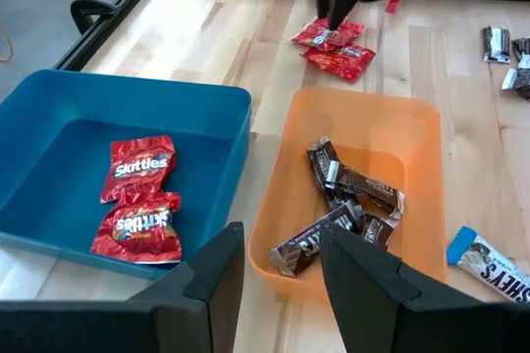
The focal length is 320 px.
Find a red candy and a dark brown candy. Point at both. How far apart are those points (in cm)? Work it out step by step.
Red candy: at (136, 238), depth ≈ 28.0 cm
Dark brown candy: at (344, 179), depth ≈ 28.8 cm
Offset across the image ≈ 19.2 cm
Depth offset = 28.8 - 28.0 = 0.8 cm
Straight-line distance = √(offset across the image² + depth offset²) = √(19.2² + 0.8²) = 19.2 cm
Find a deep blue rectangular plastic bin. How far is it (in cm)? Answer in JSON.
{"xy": [21, 177], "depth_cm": 34.2}
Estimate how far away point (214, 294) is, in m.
0.061
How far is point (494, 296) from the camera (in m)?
0.245
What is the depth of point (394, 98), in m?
0.282
